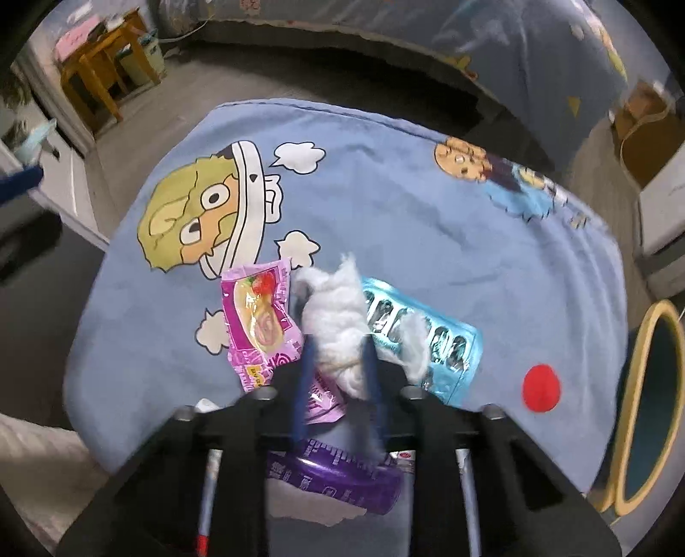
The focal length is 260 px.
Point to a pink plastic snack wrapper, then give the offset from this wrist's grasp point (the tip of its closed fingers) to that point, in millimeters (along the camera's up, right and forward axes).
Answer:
(259, 321), offset (12, -48, 22)

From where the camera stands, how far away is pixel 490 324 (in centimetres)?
15.7

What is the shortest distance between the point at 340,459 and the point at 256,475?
8.5 centimetres

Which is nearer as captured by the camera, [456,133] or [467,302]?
[467,302]

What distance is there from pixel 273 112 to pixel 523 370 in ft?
1.040

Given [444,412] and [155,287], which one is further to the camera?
[155,287]

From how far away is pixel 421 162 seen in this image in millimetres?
201

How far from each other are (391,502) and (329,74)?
36.15 inches

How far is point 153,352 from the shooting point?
0.156m

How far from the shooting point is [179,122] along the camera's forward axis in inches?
23.42

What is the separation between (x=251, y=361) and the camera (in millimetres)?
137

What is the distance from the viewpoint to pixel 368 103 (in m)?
0.567

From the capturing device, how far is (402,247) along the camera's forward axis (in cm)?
17.9

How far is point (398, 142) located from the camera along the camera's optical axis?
0.680 feet

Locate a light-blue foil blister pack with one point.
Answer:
[433, 339]

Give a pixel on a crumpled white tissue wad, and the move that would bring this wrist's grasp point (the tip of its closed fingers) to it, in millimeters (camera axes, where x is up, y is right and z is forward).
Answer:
[338,313], offset (20, -1, 3)

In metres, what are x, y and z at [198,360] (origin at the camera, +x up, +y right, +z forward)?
(-0.054, -0.096, 0.155)

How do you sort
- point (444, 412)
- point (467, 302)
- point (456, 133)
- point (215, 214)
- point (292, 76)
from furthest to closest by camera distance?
point (292, 76) → point (456, 133) → point (215, 214) → point (467, 302) → point (444, 412)

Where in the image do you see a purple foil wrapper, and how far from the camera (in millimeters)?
(338, 480), 106 millimeters

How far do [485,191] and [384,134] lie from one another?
0.102 meters

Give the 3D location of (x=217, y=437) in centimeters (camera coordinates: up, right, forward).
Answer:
(-4.5, -3.5, 6.1)
